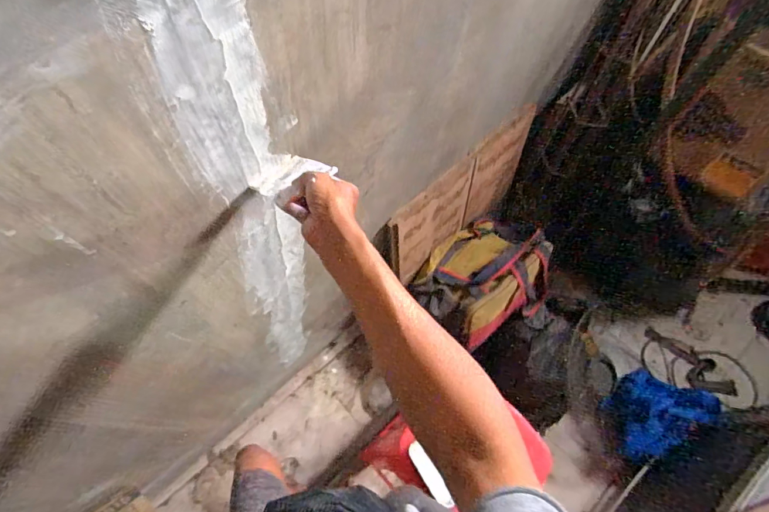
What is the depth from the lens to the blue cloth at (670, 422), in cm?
107.6
